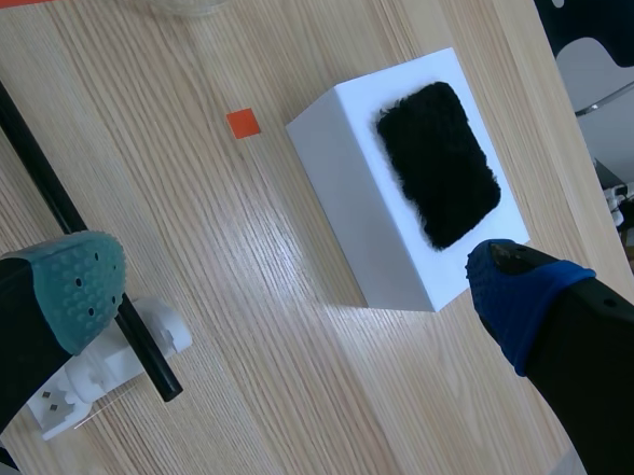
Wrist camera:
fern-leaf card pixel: not in frame
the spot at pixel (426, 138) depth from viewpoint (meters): 0.264
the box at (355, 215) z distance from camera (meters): 0.291
